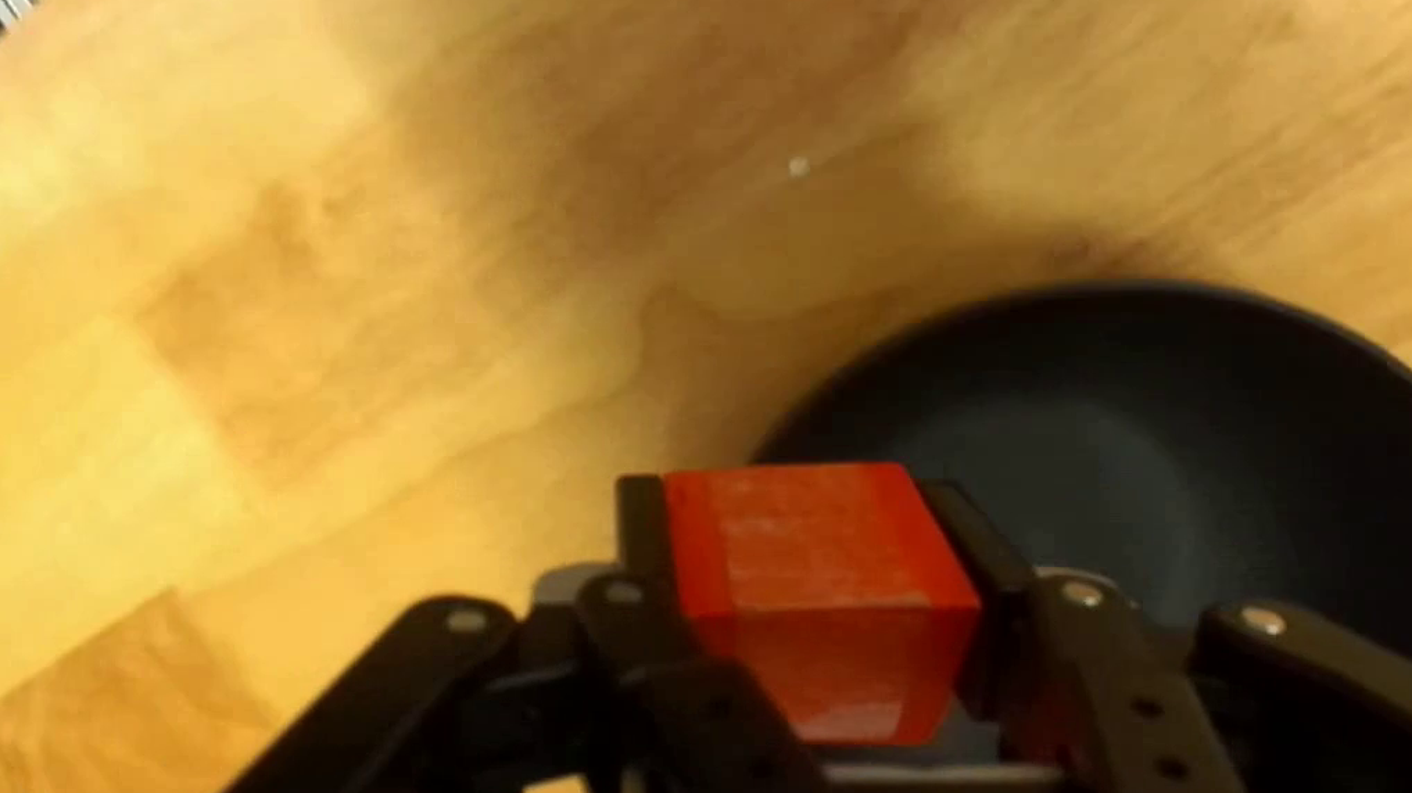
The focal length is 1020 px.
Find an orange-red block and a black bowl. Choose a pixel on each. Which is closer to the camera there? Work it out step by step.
Orange-red block: pixel (834, 556), depth: about 13.8 cm
Black bowl: pixel (1221, 427), depth: about 24.0 cm
Comparison: 13.8 < 24.0
Answer: orange-red block
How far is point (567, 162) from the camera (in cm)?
25.6
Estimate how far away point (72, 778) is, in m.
0.34
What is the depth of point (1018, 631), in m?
0.13
